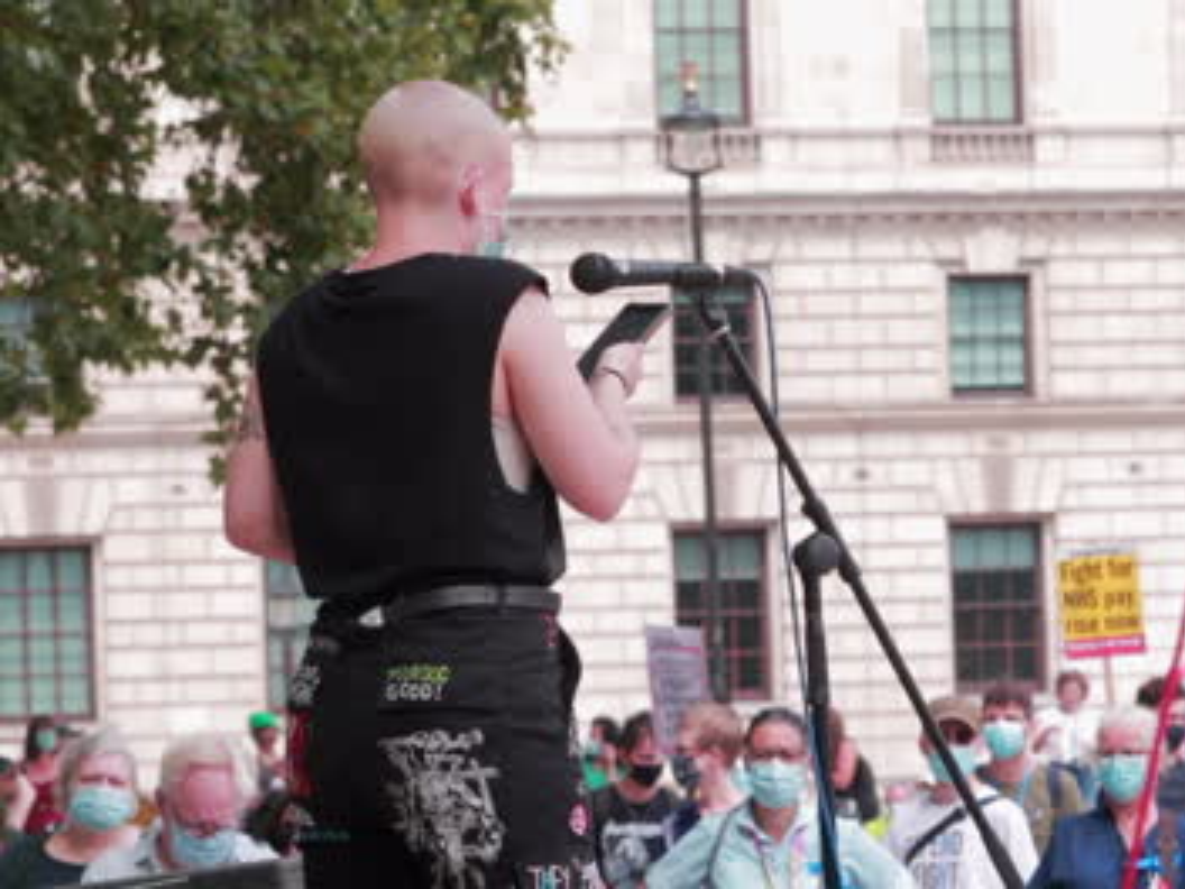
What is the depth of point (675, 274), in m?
5.680
